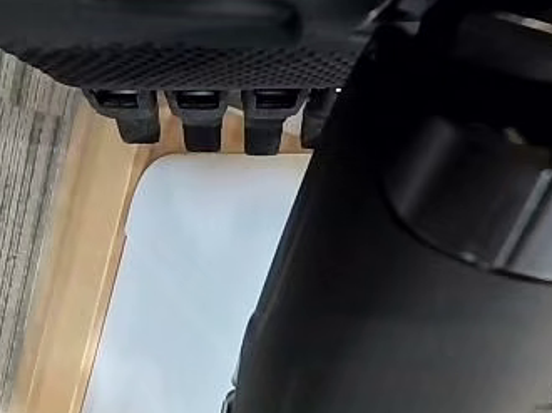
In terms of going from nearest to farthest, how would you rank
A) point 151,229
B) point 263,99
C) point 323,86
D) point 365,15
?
point 365,15, point 323,86, point 263,99, point 151,229

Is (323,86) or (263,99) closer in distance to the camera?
(323,86)

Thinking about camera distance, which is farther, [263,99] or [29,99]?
[29,99]

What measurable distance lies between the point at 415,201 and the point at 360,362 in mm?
25

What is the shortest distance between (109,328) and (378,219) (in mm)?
389

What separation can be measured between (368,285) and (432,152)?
2.0 centimetres

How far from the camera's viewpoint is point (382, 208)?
0.065 m

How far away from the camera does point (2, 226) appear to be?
0.501m

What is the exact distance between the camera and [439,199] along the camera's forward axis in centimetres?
6.1

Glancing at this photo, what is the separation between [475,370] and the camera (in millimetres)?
69

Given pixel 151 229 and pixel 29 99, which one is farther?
pixel 29 99

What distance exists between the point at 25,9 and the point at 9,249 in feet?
1.713

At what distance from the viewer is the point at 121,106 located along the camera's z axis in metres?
0.127

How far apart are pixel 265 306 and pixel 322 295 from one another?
1.5cm

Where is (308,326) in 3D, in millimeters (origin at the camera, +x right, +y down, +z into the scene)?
(5, 18, 76)

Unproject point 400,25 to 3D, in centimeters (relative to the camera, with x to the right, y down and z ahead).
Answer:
(1.5, -2.2, 6.3)

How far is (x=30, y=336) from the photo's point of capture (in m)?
0.542

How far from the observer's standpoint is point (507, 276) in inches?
2.48

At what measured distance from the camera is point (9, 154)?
0.487 metres

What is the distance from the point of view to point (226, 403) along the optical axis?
0.344ft

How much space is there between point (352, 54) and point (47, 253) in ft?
1.712

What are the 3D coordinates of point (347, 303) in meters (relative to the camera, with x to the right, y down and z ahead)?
(0.010, 0.013, 0.071)

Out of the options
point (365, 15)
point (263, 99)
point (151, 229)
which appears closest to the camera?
point (365, 15)
